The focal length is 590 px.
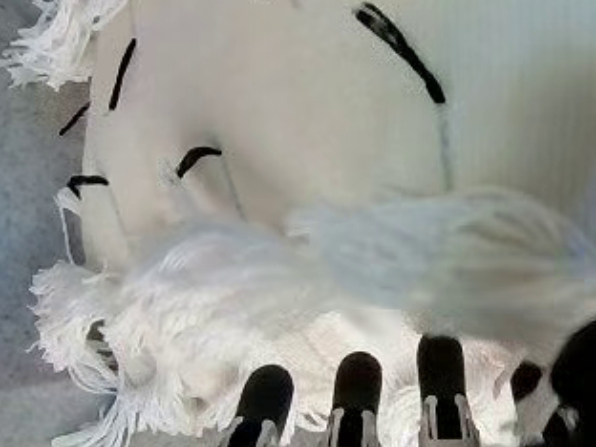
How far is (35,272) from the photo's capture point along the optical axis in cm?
32.2

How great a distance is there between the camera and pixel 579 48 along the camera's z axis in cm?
9.2

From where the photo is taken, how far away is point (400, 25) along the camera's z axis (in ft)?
0.374

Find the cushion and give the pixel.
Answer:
[421,104]

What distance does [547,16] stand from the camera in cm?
9.5
